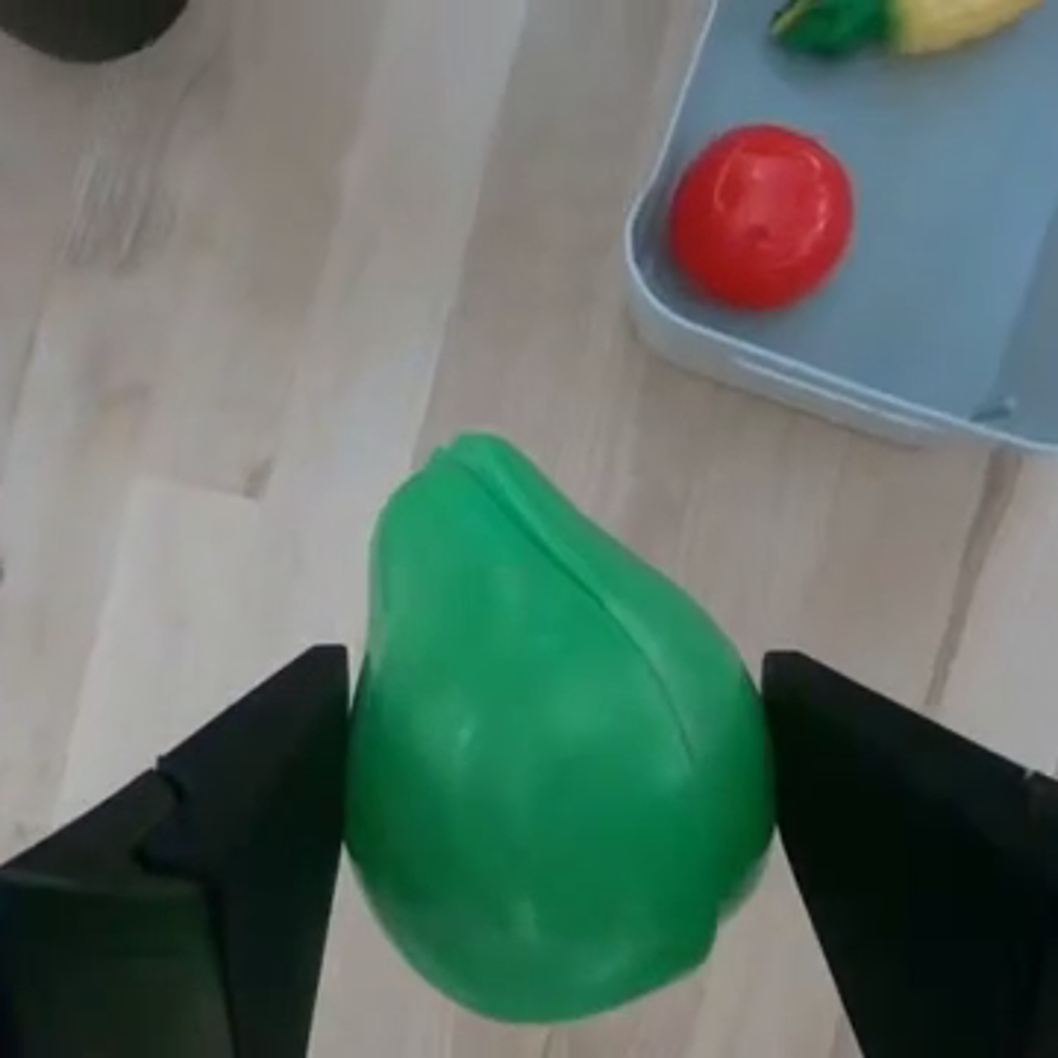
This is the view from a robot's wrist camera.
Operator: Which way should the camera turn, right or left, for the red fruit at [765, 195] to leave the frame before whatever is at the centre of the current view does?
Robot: left
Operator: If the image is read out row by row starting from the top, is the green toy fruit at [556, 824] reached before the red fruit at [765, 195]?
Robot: no
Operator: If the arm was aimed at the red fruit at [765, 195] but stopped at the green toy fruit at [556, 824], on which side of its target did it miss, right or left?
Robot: left
